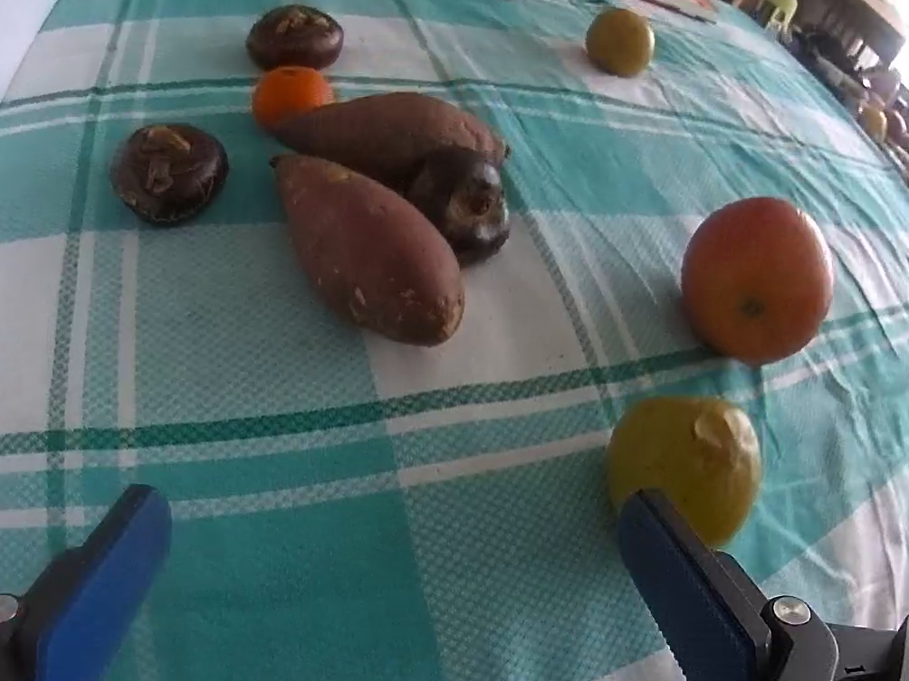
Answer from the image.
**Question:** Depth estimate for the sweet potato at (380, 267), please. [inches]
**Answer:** approximately 6.2 inches

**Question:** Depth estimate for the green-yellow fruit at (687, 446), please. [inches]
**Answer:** approximately 5.3 inches

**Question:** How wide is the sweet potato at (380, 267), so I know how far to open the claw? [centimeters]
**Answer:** approximately 4.0 centimeters

